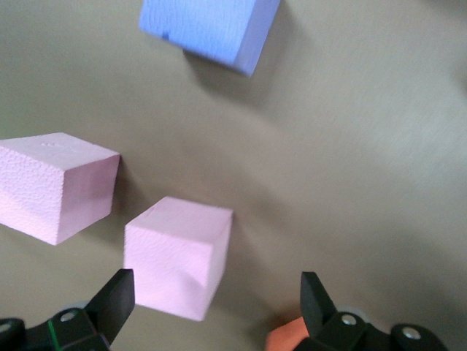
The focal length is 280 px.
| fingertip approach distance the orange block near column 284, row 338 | 2.4 in |
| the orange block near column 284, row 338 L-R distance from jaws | Right 2.0 in |
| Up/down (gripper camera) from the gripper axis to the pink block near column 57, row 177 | Up |
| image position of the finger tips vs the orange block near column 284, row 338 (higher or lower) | Higher |
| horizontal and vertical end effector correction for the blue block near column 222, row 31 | Right 0.1 in / up 5.5 in |
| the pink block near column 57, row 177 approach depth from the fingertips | 1.0 in |
